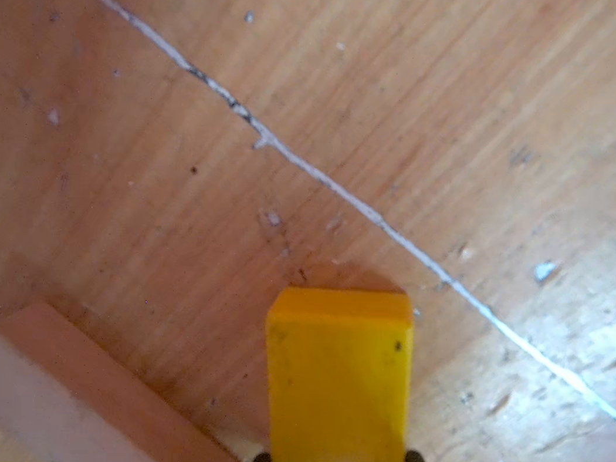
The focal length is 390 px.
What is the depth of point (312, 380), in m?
0.079
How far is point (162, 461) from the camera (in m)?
0.094
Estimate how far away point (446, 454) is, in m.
0.096
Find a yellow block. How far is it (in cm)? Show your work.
Location: (338, 335)
Opposite edges: (270, 421), (405, 429)
Size in pixels = sqrt((405 - 270)^2 + (429 - 421)^2) = 135 px
Physical size ≈ 2.8 cm
Distance from the camera = focal length * physical size / size in pixels = 390 * 2.8 / 135 = 8.1 cm
